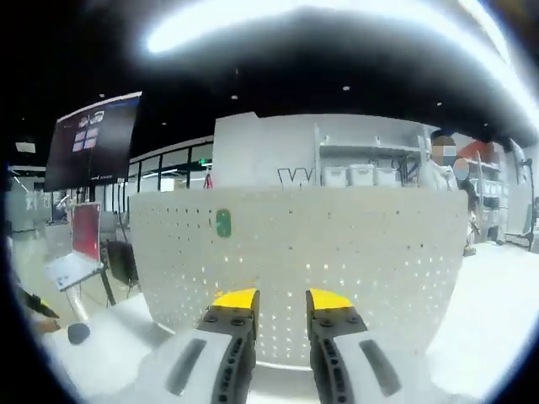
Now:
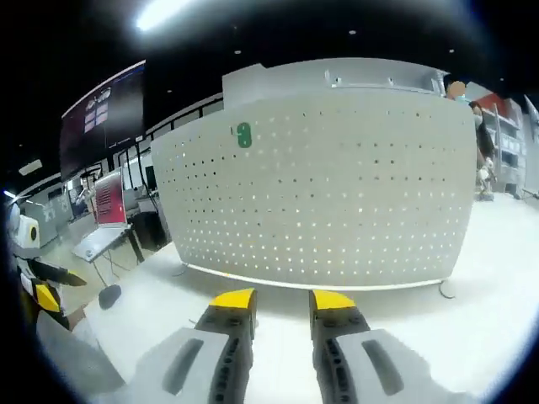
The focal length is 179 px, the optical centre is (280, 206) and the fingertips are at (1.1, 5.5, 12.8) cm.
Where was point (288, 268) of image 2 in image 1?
[272, 345]
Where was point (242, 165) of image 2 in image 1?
[220, 253]
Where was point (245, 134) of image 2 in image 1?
[224, 222]
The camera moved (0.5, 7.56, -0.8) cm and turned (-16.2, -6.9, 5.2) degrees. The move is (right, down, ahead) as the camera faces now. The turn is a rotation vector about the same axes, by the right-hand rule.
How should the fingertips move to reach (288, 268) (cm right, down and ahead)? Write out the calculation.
Same point in image 1: (272, 345)
Lens distortion: too large to triangulate
Depth by eye ≈ 34.5 cm
Right of the camera ≈ 1.7 cm
Down from the camera ≈ 12.4 cm
From the fingertips = (right, down, depth) − fingertips = (1.7, 12.4, 34.5) − (1.1, 5.5, 12.8) = (0.6, 6.9, 21.7) cm
Between the fingers? no
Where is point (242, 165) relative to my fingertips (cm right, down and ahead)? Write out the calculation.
Same point in image 1: (220, 253)
Lens distortion: too large to triangulate
Depth by eye ≈ 29.8 cm
Right of the camera ≈ -6.4 cm
Down from the camera ≈ -7.2 cm
From the fingertips = (right, down, depth) − fingertips = (-6.4, -7.2, 29.8) − (1.1, 5.5, 12.8) = (-7.5, -12.7, 17.0) cm
Between the fingers? no
